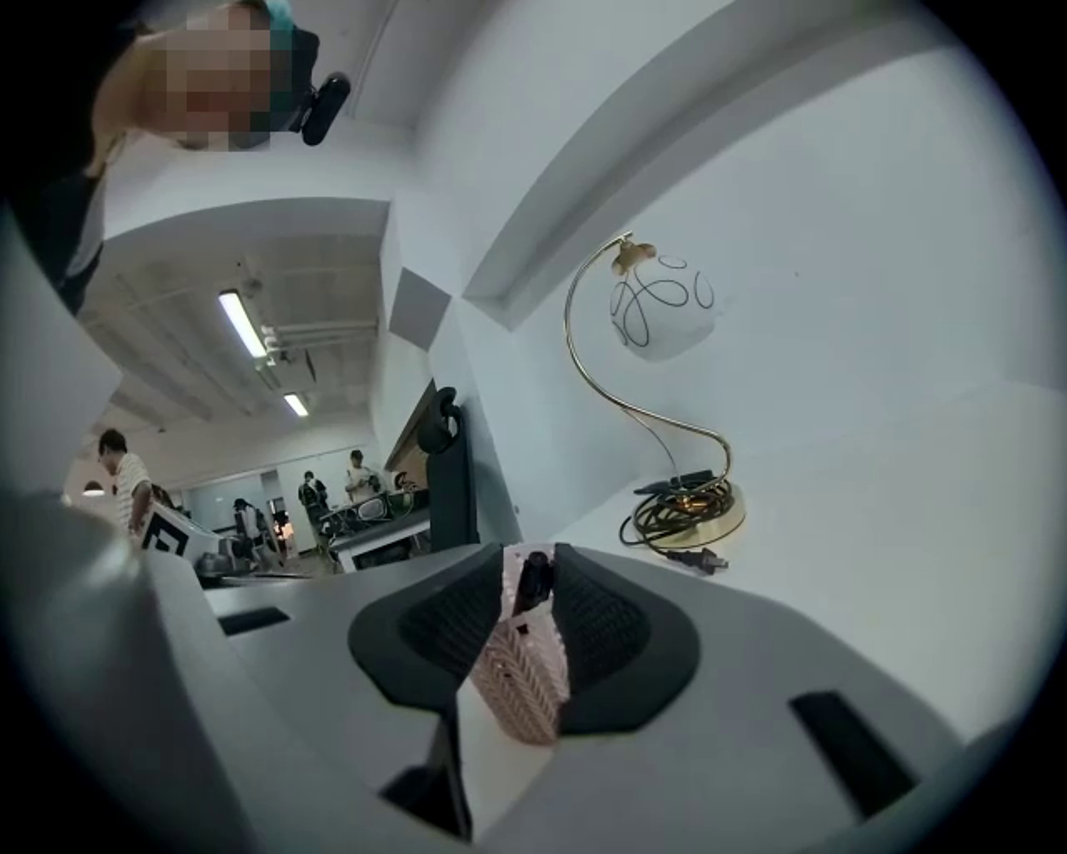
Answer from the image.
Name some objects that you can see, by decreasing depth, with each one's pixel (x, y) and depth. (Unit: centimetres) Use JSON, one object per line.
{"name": "black headphones", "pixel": [435, 434], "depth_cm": 77.1}
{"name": "black cable", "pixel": [676, 507], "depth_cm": 28.7}
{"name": "gold table lamp", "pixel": [686, 512], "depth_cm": 26.7}

